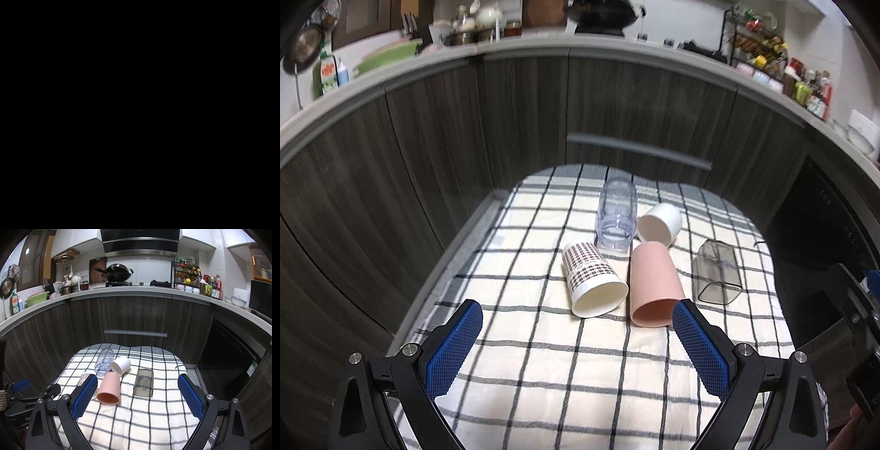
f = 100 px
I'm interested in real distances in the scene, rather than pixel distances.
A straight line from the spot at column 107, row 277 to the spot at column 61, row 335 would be 72.9cm long.
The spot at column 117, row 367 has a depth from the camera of 40.5cm.
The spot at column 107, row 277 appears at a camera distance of 86.2cm.
